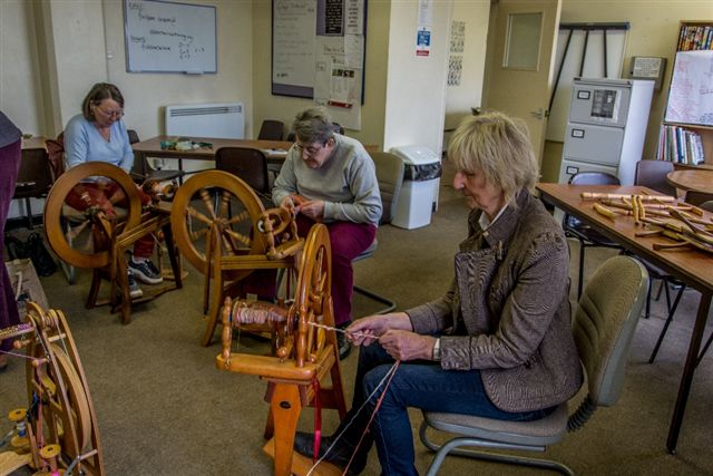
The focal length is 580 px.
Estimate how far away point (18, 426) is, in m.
1.715
